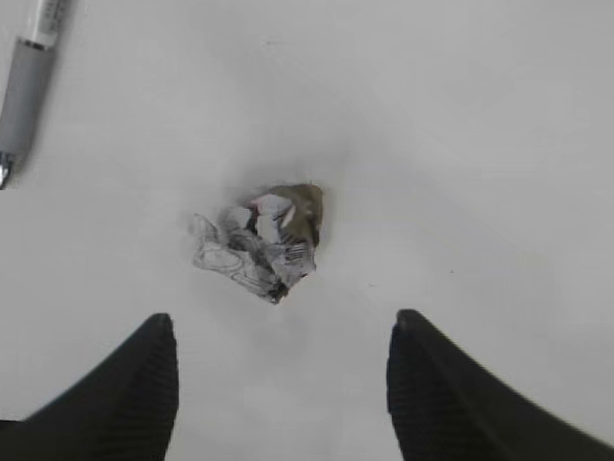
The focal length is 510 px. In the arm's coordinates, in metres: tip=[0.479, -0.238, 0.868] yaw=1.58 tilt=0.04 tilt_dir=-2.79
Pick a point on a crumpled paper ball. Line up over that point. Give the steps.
Crumpled paper ball: pixel (257, 238)
Where the gripper would land: (278, 219)
Offset right in the picture ~ -0.008 m
Offset up in the picture ~ -0.006 m
Picture right, in the arm's axes = (cos(yaw), sin(yaw)) = (cos(1.58), sin(1.58)) = (-0.009, 1.000)
Picture up, in the arm's axes = (-sin(yaw), cos(yaw)) = (-1.000, -0.009)
Move = offset right * picture right + offset up * picture up = -0.008 * (-0.009, 1.000) + (-0.006) * (-1.000, -0.009) = (0.006, -0.008) m
New position = tip + move = (0.479, -0.238) + (0.006, -0.008) = (0.485, -0.246) m
Length of the move = sqrt(0.006**2 + (-0.008)**2) = 0.010 m
Already lined up (within 0.02 m)? 0.010 < 0.02, so yes
